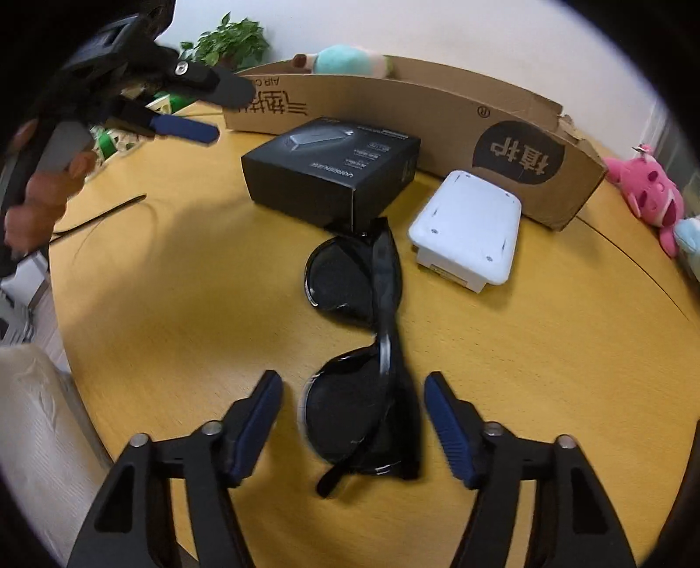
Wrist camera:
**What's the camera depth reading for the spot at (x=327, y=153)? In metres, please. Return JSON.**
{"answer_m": 0.164}

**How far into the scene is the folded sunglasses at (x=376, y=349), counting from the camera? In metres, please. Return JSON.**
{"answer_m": 0.124}

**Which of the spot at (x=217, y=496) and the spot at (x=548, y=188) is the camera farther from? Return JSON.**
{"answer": "spot at (x=548, y=188)"}

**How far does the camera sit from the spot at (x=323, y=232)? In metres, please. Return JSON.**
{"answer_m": 0.176}

